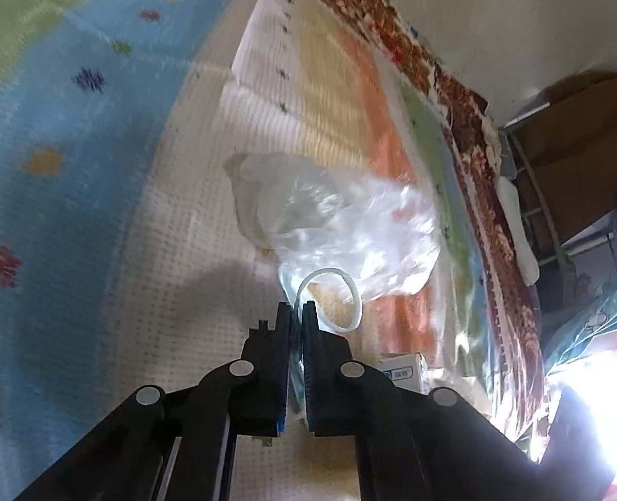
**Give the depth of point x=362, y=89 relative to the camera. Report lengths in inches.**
14.5

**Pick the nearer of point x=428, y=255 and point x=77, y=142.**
point x=77, y=142

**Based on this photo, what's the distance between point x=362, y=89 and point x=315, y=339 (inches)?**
15.0

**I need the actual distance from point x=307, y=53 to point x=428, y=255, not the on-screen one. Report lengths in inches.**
11.2

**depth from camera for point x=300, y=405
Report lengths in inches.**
6.0

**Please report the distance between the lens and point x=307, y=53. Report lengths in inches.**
12.0

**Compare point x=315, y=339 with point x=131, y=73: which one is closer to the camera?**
point x=315, y=339

